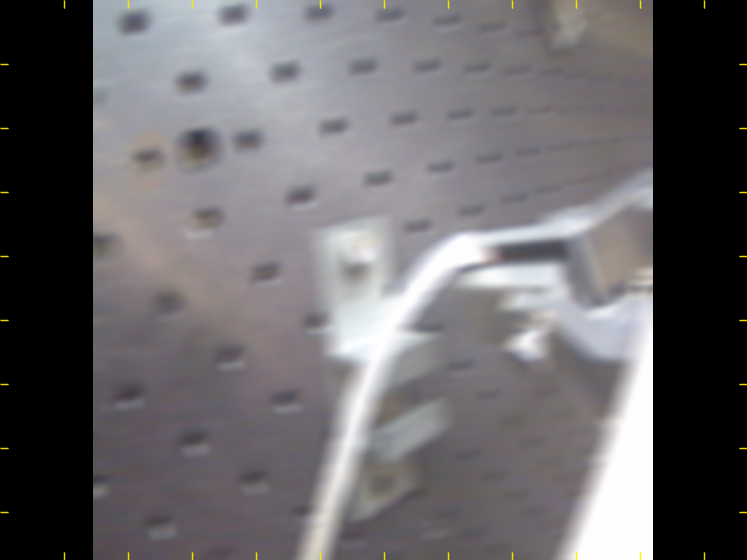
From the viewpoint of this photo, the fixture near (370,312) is 17.9 cm away.
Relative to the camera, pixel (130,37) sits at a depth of 12.5 cm.
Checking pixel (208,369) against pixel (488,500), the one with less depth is pixel (208,369).
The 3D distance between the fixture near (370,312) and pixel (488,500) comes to 11.1 cm.
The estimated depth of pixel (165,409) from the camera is 13.4 cm.
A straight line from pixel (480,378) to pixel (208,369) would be 13.2 cm long.
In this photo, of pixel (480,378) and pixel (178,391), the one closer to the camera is pixel (178,391).
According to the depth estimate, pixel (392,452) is 15.3 cm from the camera.
